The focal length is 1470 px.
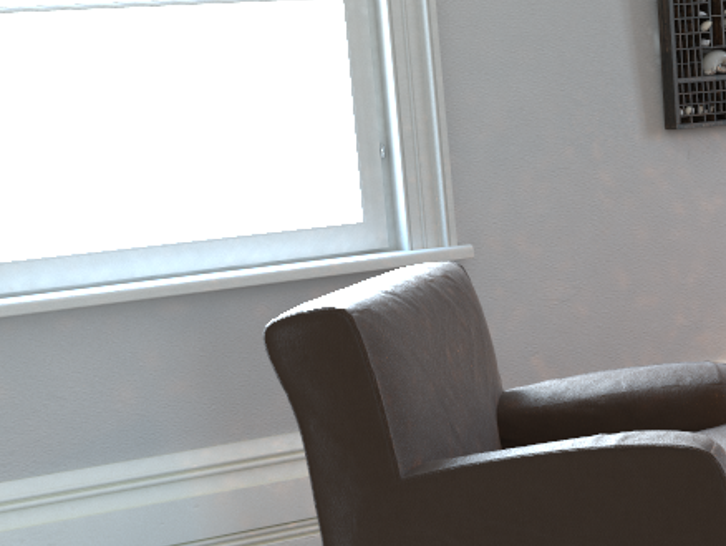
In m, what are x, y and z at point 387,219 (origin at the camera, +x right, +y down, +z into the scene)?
(0.06, -0.14, 3.90)

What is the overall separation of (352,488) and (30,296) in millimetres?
1272

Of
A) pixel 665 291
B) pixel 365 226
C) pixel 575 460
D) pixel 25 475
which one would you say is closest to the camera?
pixel 575 460

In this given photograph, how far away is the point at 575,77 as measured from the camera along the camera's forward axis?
13.3 feet

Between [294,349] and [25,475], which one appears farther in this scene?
[25,475]

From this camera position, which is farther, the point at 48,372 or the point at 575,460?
the point at 48,372

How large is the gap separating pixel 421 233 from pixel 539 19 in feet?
2.26

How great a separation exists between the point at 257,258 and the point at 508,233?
2.31 ft

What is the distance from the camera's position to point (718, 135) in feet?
13.9

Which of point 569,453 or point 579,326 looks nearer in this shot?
point 569,453

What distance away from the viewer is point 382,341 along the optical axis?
254 centimetres

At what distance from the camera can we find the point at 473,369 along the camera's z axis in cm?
296

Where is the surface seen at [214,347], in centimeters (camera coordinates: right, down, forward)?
(-37, 18, 367)

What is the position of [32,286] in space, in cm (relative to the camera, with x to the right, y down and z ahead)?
(-79, 3, 353)

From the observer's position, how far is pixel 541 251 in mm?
4021

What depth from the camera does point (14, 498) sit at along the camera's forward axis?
3472mm

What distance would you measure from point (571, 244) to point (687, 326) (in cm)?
45

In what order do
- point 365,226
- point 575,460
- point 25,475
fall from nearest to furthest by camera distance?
point 575,460
point 25,475
point 365,226

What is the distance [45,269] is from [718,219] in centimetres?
193

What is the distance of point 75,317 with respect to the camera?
3.53 metres

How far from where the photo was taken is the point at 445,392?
8.98 ft

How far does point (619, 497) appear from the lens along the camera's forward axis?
238cm

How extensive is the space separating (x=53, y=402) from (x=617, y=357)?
1.57 m
